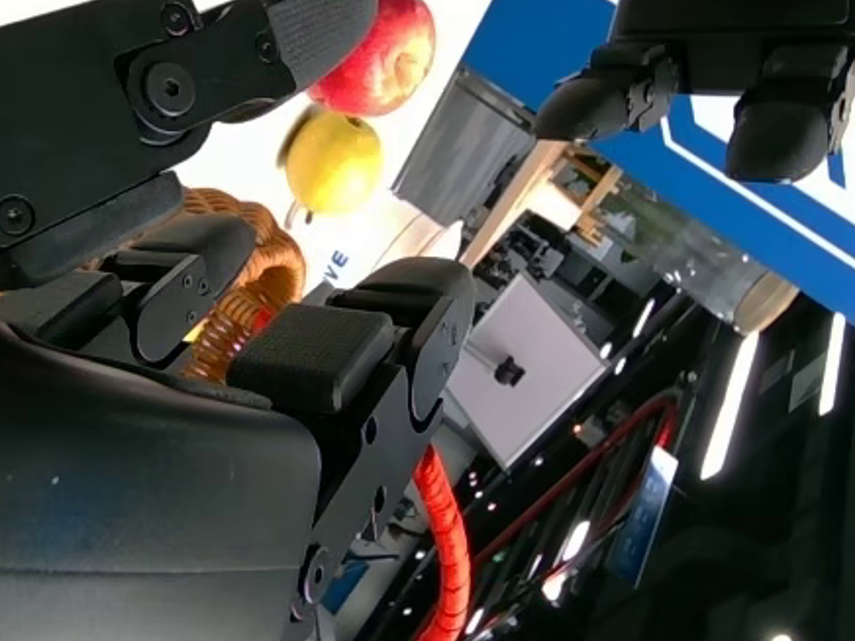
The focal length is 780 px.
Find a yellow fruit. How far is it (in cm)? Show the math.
Pixel: (332, 165)
Edges: (285, 161), (381, 161)
Span in pixels = 381 - 285 = 96 px
Real span ≈ 5.9 cm
Distance from the camera = focal length × real span / span in pixels = 780 × 5.9 / 96 = 47.9 cm
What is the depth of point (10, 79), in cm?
7.5
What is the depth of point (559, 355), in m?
1.717
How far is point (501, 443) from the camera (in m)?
1.811
